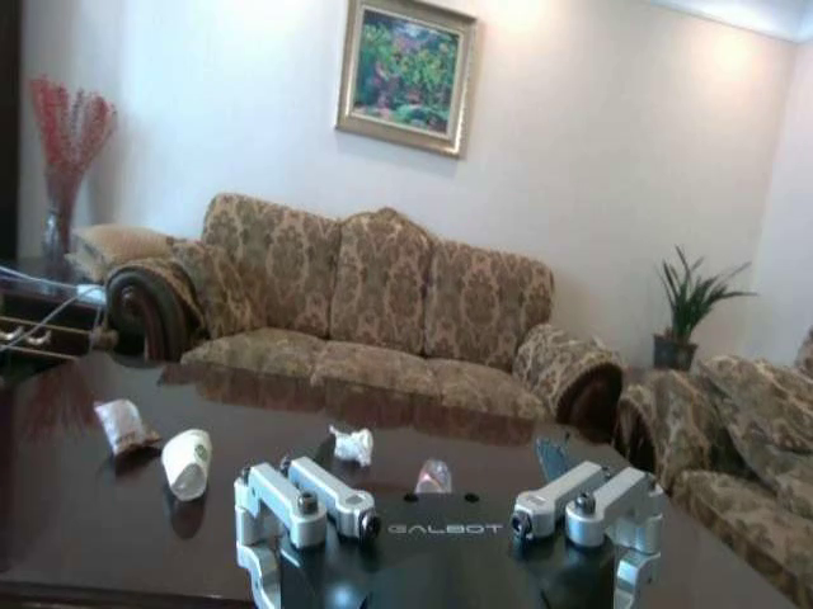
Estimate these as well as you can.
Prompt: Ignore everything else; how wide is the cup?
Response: 8.3 centimetres

